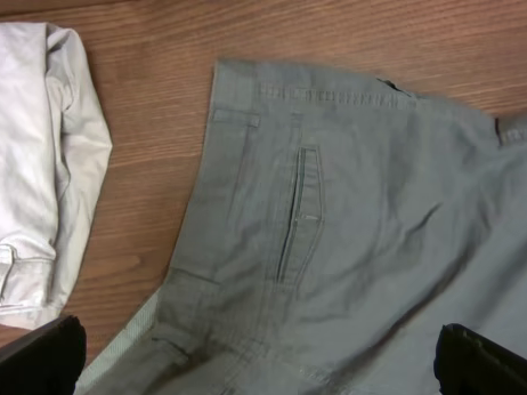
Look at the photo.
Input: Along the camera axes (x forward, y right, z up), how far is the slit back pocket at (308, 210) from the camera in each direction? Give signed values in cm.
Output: [36.3, 4.5, -0.4]
